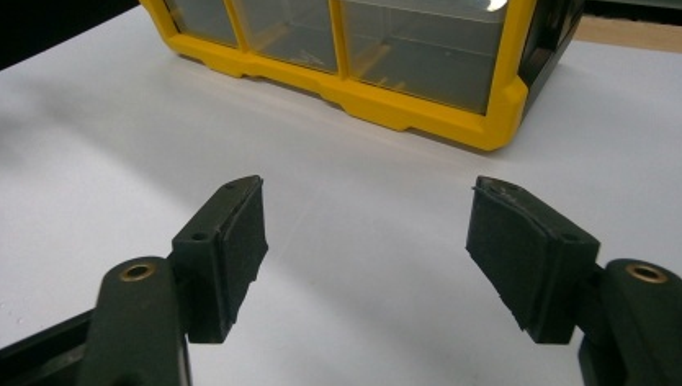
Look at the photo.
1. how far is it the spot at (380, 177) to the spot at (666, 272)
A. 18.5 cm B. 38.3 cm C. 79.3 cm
A
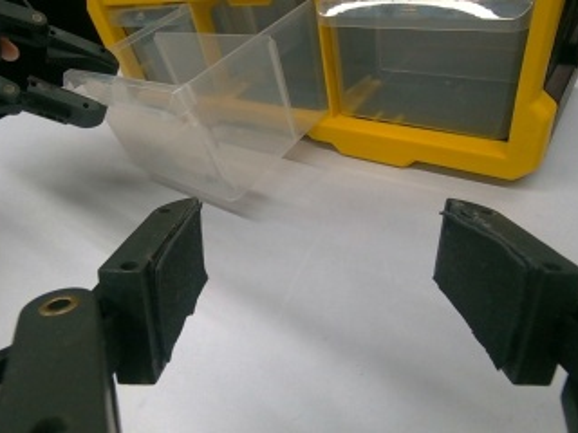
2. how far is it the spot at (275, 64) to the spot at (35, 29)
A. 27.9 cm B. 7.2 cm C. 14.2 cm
C
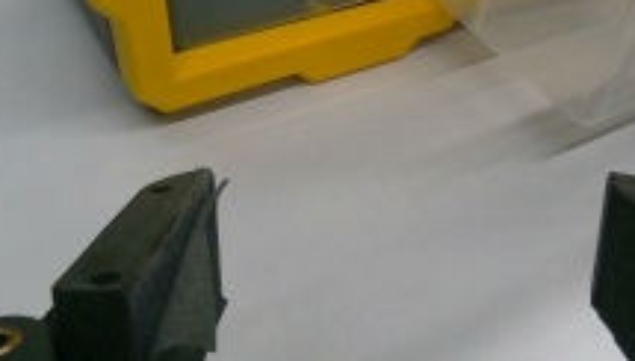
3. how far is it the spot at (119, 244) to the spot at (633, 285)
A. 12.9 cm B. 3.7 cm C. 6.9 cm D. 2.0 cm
C
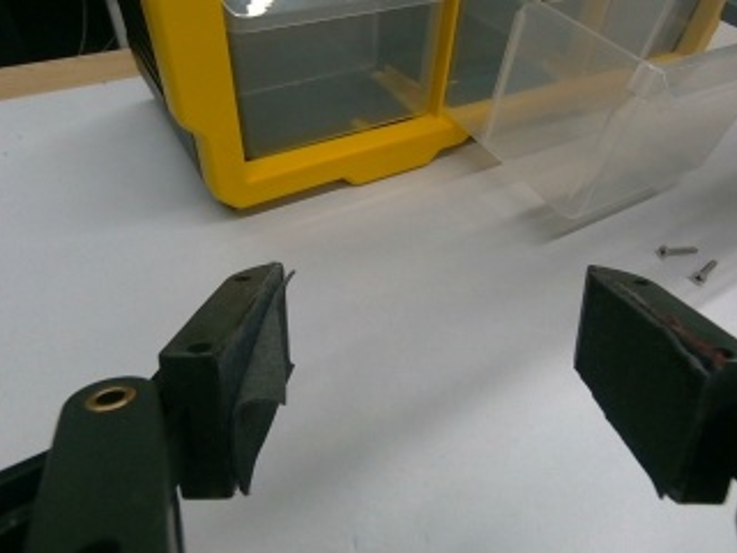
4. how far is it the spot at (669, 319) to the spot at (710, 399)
1.4 cm.
